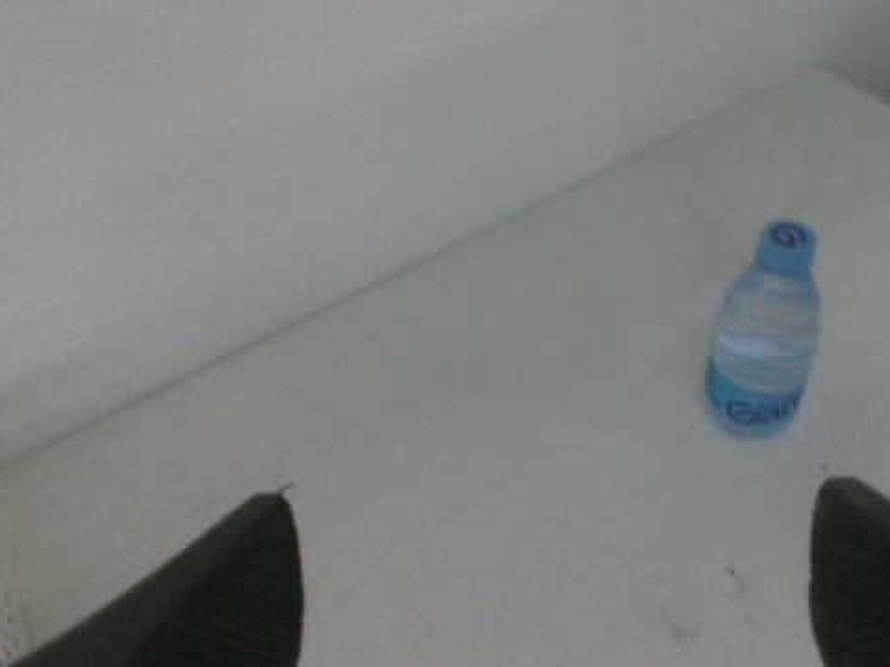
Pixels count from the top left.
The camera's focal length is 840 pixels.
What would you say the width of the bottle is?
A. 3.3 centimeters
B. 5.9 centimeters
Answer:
B.
